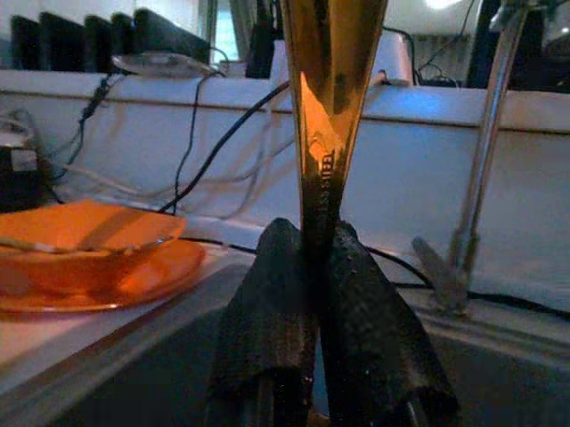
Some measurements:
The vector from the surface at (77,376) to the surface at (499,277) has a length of 0.401 metres.
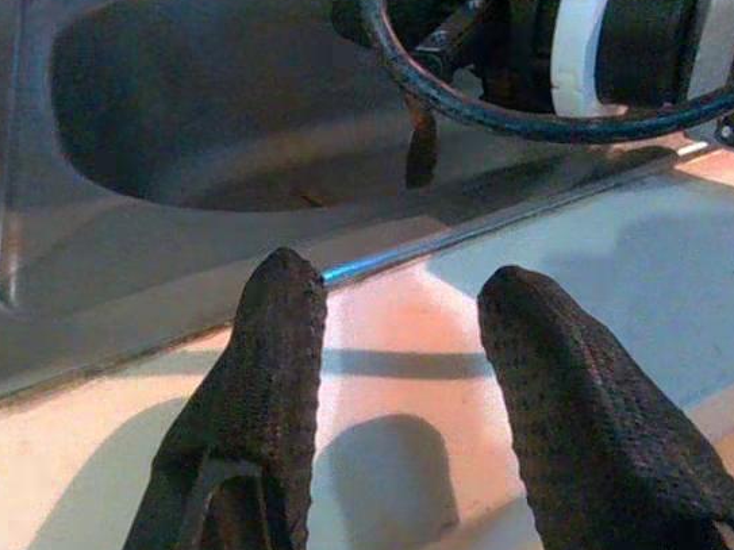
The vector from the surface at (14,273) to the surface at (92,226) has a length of 0.026 metres.
